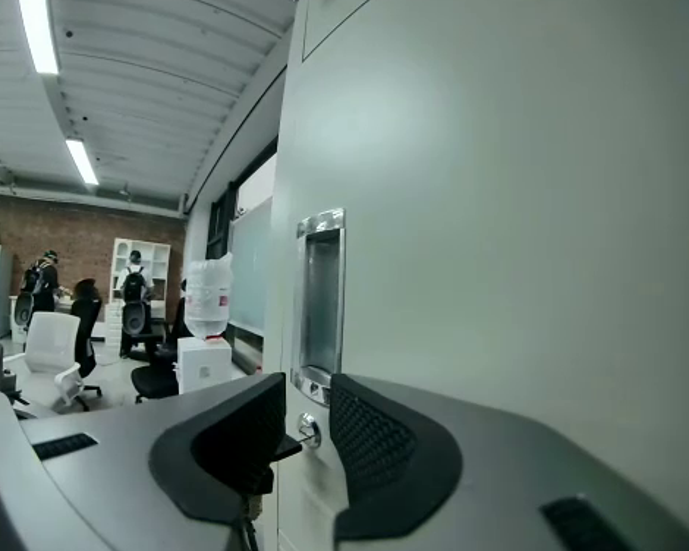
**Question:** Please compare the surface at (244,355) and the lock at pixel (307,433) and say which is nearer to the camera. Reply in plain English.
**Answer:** The lock at pixel (307,433), by the look of it.

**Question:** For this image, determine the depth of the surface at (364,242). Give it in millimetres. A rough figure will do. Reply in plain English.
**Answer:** I'd say 113 millimetres.

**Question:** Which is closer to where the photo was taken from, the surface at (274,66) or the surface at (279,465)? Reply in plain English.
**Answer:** The surface at (279,465), by the look of it.

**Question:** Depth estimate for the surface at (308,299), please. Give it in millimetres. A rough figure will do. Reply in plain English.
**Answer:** It's about 130 millimetres away.

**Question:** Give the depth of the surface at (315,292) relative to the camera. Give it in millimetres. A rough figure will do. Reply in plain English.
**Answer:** 128 millimetres, roughly.

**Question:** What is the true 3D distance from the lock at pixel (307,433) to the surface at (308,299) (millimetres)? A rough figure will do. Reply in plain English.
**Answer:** About 88 millimetres.

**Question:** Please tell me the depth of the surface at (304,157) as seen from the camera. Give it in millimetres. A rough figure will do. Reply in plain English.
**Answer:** Roughly 145 millimetres from the viewpoint.

